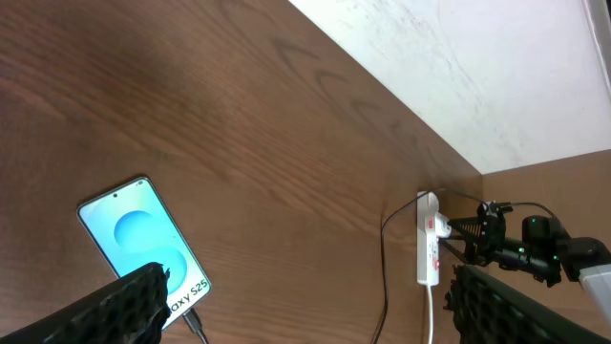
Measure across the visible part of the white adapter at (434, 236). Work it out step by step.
Physical span ≈ 20.1 cm
Edge pixels: (434, 193), (434, 285)
Span in the image = 285 − 193 = 92 px
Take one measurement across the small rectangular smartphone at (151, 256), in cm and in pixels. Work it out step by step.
Physical span ≈ 14.6 cm
Edge pixels: (109, 191), (187, 310)
Span in the image = √((187 − 109)² + (310 − 191)²) = 142 px
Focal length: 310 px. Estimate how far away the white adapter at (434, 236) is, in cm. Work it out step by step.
Depth = focal length × physical span ÷ span in the image = 310 × 20.1 ÷ 92 = 67.7 cm
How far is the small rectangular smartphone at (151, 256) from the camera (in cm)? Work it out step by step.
Depth = focal length × physical span ÷ span in the image = 310 × 14.6 ÷ 142 = 31.9 cm
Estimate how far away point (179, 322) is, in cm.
32.5
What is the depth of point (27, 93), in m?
0.27
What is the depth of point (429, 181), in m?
0.78
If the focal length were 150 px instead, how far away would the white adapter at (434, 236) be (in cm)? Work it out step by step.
Depth = focal length × physical span ÷ span in the image = 150 × 20.1 ÷ 92 = 32.8 cm
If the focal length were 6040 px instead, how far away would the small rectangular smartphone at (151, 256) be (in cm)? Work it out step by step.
Depth = focal length × physical span ÷ span in the image = 6040 × 14.6 ÷ 142 = 621.0 cm
